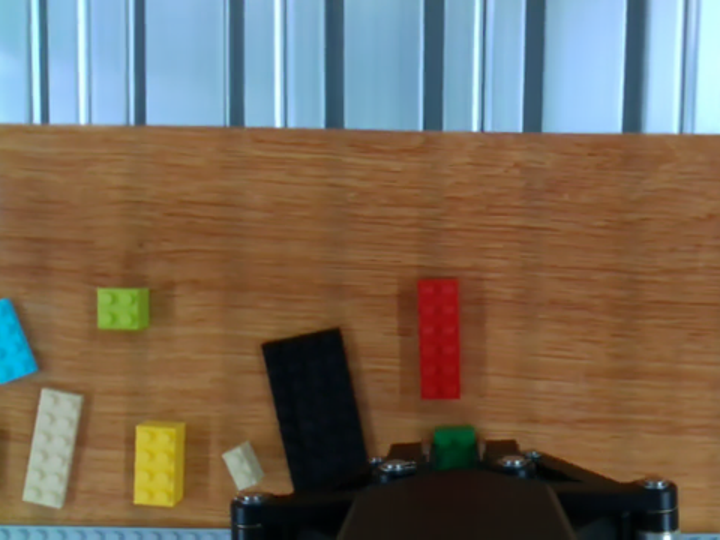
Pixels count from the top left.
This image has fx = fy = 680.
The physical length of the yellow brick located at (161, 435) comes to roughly 33 millimeters.
